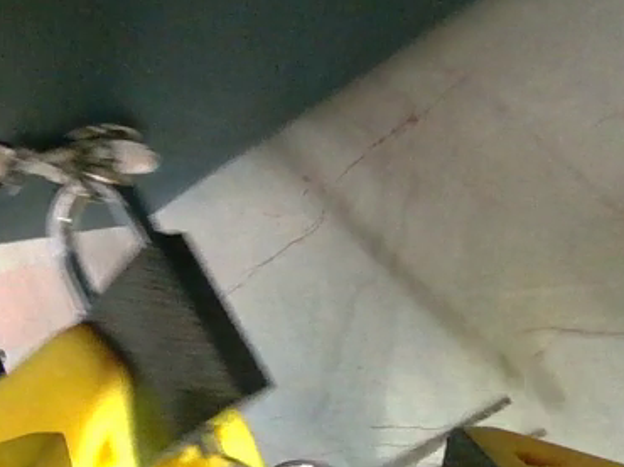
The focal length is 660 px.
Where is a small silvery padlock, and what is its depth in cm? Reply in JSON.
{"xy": [162, 317], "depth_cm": 9.9}
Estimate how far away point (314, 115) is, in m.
0.150
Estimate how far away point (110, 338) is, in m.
0.106
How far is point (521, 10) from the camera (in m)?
0.106
